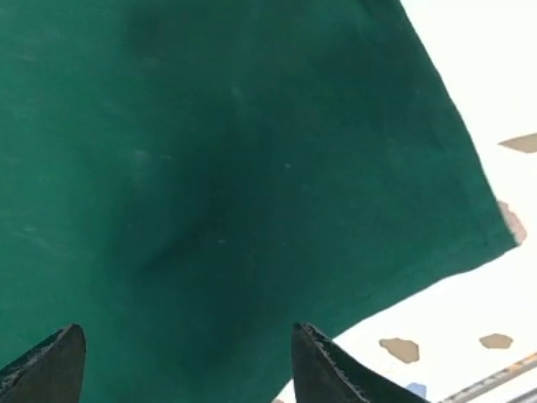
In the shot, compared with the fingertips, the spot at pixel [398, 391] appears lower.
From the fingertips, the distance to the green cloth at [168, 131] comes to 62 mm.
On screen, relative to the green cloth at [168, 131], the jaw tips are lower.
